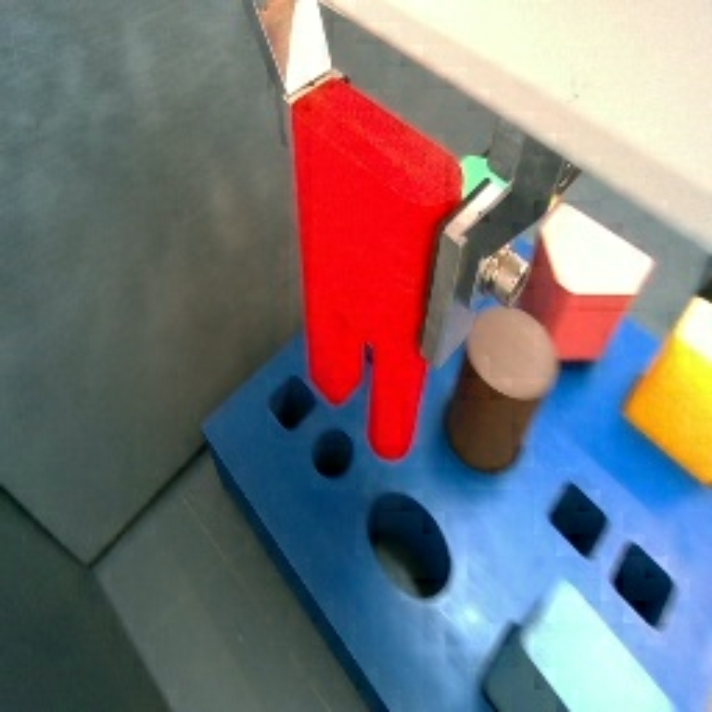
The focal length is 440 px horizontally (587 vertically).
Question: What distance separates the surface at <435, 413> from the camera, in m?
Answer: approx. 0.241 meters

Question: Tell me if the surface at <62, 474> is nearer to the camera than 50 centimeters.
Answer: yes

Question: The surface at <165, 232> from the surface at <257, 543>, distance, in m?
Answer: approx. 0.151 meters

